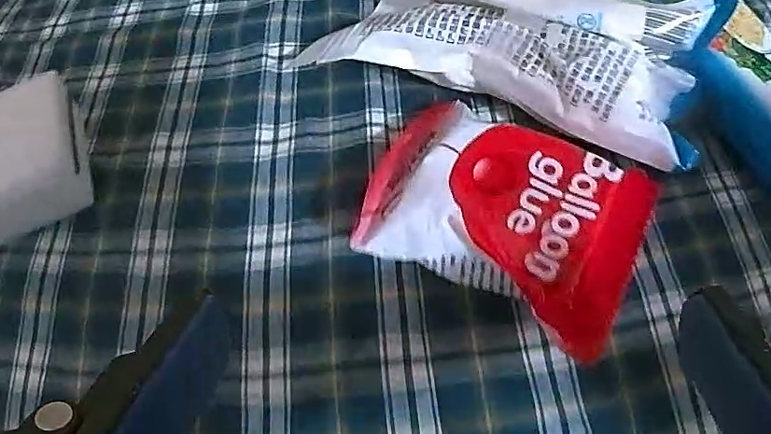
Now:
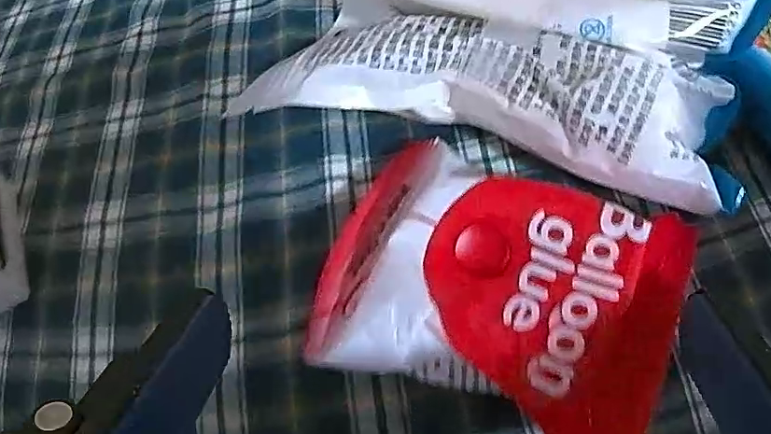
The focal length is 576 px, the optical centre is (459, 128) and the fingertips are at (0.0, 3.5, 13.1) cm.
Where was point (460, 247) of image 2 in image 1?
[477, 171]
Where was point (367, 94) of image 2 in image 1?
[410, 56]
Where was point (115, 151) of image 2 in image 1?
[180, 93]
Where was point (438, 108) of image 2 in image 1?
[462, 75]
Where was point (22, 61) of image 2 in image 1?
[88, 14]
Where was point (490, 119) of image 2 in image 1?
[503, 86]
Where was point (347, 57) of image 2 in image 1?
[398, 27]
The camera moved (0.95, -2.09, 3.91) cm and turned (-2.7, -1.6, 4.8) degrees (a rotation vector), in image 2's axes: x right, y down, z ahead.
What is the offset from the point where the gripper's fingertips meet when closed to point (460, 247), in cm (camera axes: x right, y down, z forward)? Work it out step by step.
Match in image 1: (477, 171)
Lens distortion: small
With the camera's turn undone = (477, 171) rotated by (2.7, 1.6, -4.8) degrees = (495, 142)
Parallax in y = 142 − 247 = -105 px
Pixels from centre = 142 − 128 = 14 px
Depth = (focal length × move down − pixels from centre × move ahead) ÷ parallax = (576 × (-2.09) − 14 × 3.91) ÷ (-105) = (-1203.84 − 54.74) ÷ (-105) = -1258.58 ÷ (-105) = 12.0 cm
Right of the camera = (x − centre x) × depth ÷ focal length = (460 − 459) × 12.0 ÷ 576 = 0.0 cm
Down from the camera = (y − centre y) × depth ÷ focal length = (247 − 128) × 12.0 ÷ 576 = 2.5 cm
Offset = (right, down, depth) − fingertips = (0.0, 2.5, 12.0) − (0.0, 3.5, 13.1) = (0.0, -1.0, -1.1) cm
Would the fingertips close on that exact spot? maybe
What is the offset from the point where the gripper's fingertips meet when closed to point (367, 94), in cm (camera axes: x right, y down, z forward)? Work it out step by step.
Match in image 1: (410, 56)
Lens distortion: small
With the camera's turn undone = (410, 56) rotated by (2.7, 1.6, -4.8) degrees = (419, 32)
Parallax in y = 32 − 94 = -62 px
Pixels from centre = 32 − 128 = -96 px
Depth = (focal length × move down − pixels from centre × move ahead) ÷ parallax = (576 × (-2.09) − (-96) × 3.91) ÷ (-62) = (-1203.84 − (-375.36)) ÷ (-62) = -828.48 ÷ (-62) = 13.4 cm
Right of the camera = (x − centre x) × depth ÷ focal length = (367 − 459) × 13.4 ÷ 576 = -2.1 cm
Down from the camera = (y − centre y) × depth ÷ focal length = (94 − 128) × 13.4 ÷ 576 = -0.8 cm
Offset = (right, down, depth) − fingertips = (-2.1, -0.8, 13.4) − (0.0, 3.5, 13.1) = (-2.1, -4.3, 0.3) cm
Would the fingertips close on that exact spot? no
